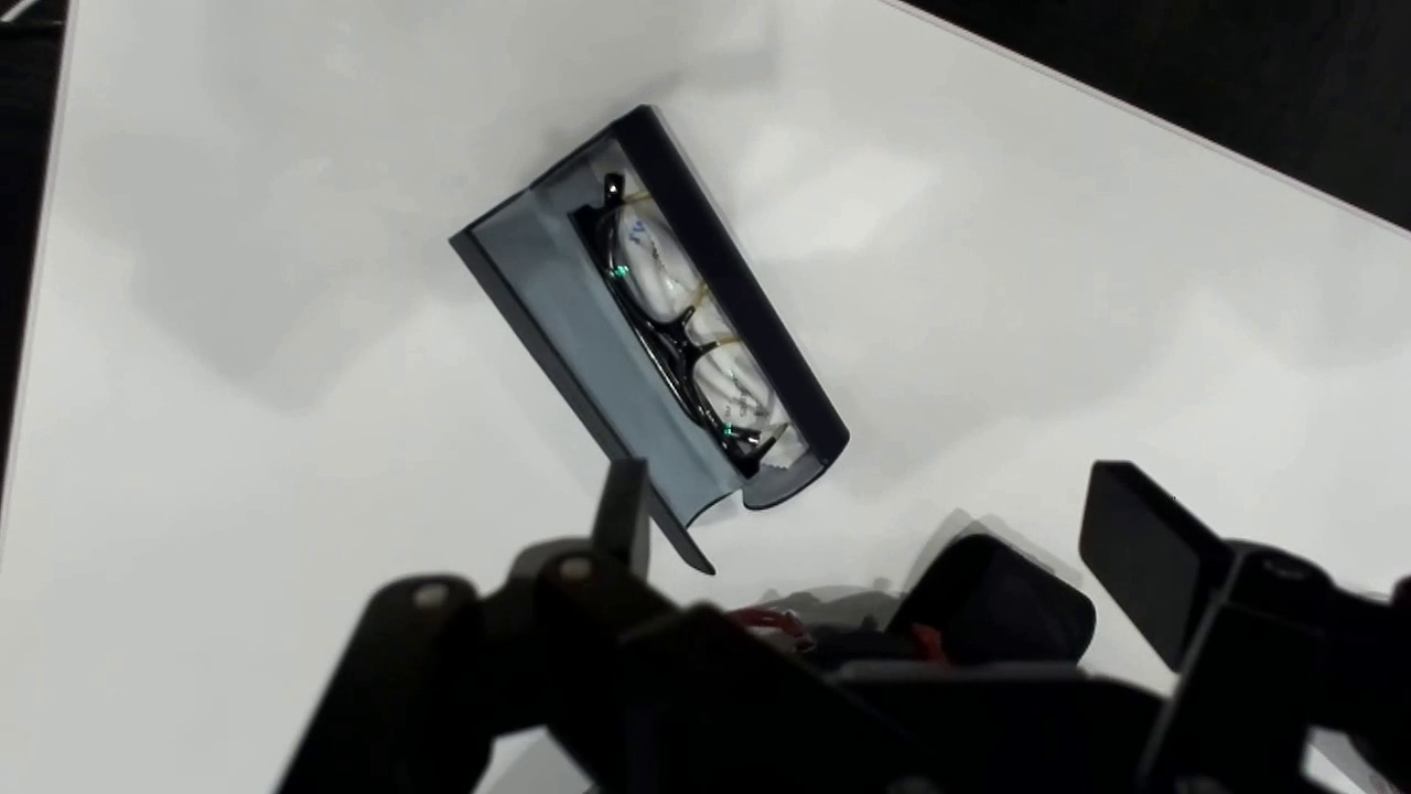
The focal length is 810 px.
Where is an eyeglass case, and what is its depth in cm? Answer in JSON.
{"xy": [521, 249], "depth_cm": 33.1}
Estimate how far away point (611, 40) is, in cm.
31.3
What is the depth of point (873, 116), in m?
0.33
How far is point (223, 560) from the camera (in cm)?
36.4
